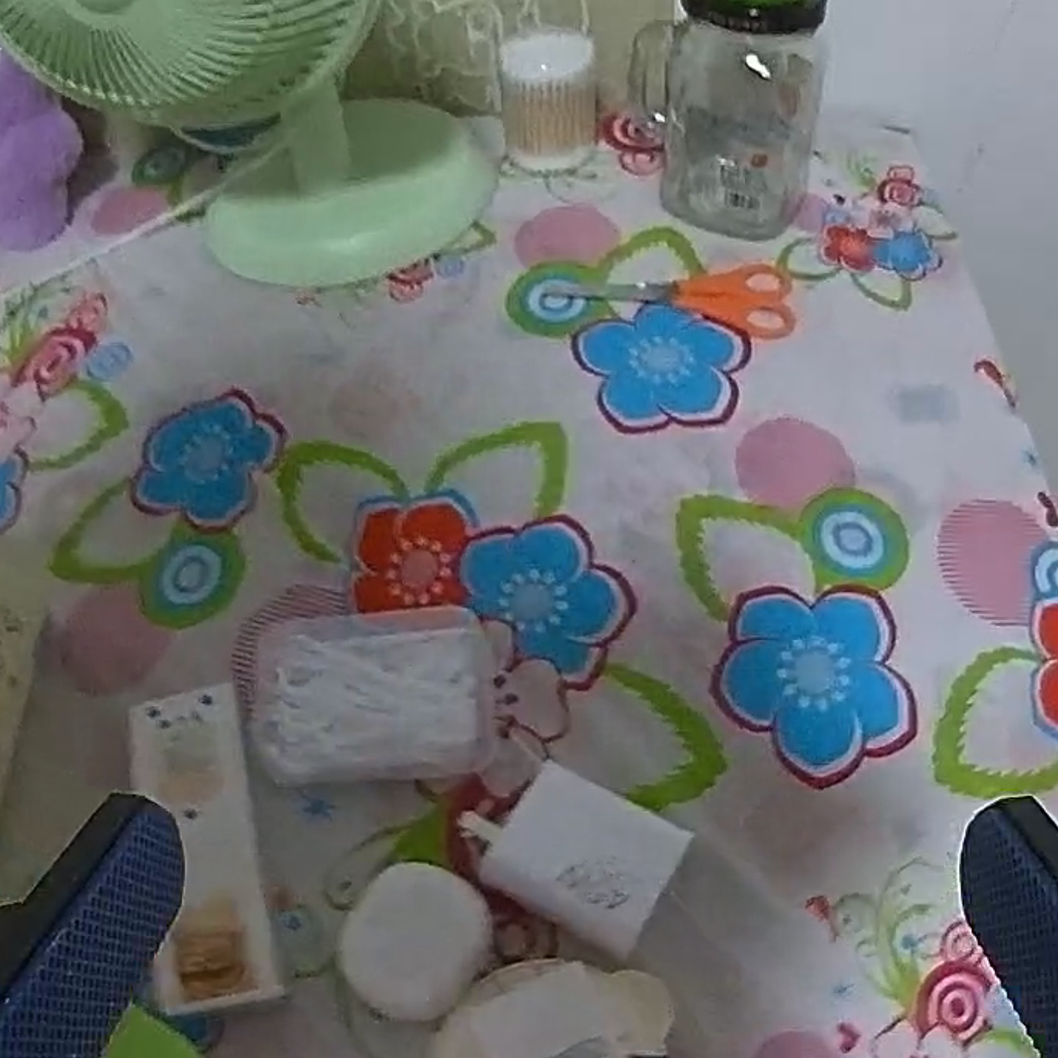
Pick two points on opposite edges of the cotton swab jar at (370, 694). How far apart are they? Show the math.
Real size ≈ 6.0 cm
Edge pixels: (366, 616), (376, 779)
Size in pixels = √((376 − 366)² + (779 − 616)²) = 163 px
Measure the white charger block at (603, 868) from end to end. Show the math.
Real size ≈ 5.7 cm
Edge pixels: (507, 816), (659, 898)
Size in pixels = √((659 − 507)² + (898 − 816)²) = 173 px
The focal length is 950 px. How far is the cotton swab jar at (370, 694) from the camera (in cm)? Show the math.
Depth = focal length × real size ÷ size in pixels = 950 × 6.0 ÷ 163 = 35.0 cm
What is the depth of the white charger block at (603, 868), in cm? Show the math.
Depth = focal length × real size ÷ size in pixels = 950 × 5.7 ÷ 173 = 31.3 cm
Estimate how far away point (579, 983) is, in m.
0.267
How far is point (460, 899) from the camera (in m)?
0.299
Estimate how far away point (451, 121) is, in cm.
54.4
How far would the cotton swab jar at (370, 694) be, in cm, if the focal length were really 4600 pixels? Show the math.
Depth = focal length × real size ÷ size in pixels = 4600 × 6.0 ÷ 163 = 169.3 cm
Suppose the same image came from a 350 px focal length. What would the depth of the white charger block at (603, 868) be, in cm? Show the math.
Depth = focal length × real size ÷ size in pixels = 350 × 5.7 ÷ 173 = 11.5 cm
